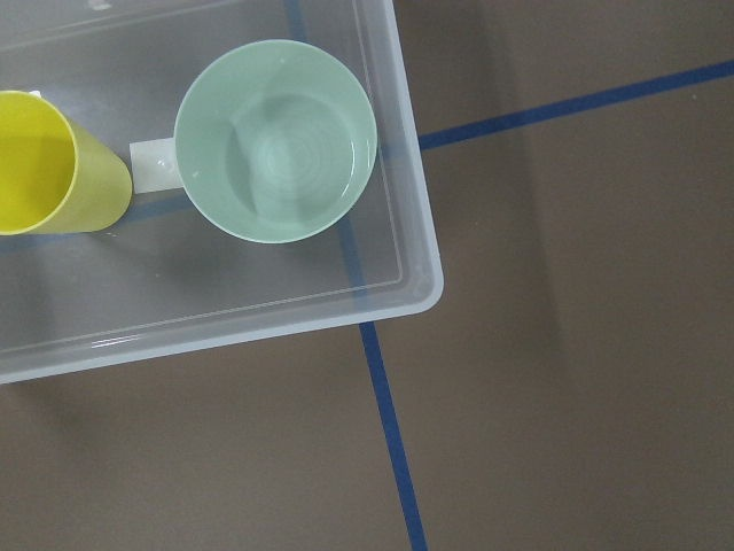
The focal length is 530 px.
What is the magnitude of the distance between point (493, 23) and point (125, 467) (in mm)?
379

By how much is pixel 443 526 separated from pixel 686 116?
0.312 meters

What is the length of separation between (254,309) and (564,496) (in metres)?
0.237

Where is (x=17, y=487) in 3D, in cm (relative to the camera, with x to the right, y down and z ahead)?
(-23.1, 13.8, 35.0)

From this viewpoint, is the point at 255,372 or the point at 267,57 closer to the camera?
the point at 267,57

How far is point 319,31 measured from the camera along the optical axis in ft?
1.155

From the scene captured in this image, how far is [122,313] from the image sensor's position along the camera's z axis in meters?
0.351

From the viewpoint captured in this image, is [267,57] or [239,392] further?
[239,392]

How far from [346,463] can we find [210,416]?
0.310 ft

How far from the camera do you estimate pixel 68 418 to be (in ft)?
1.150

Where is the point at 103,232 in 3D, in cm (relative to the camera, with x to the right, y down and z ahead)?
(-17.4, -3.0, 35.1)

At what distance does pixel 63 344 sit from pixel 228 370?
0.109m

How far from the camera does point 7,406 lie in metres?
0.351

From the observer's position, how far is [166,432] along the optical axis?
350 mm

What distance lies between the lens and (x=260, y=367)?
35.0 centimetres

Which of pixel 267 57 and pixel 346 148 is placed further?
pixel 346 148

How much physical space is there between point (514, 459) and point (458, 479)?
0.039 m

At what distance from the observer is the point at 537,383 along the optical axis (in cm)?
34.8

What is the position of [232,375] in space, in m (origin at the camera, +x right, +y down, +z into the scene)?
(-0.089, 0.064, 0.350)

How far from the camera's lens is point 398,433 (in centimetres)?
34.9

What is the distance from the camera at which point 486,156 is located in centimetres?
35.0
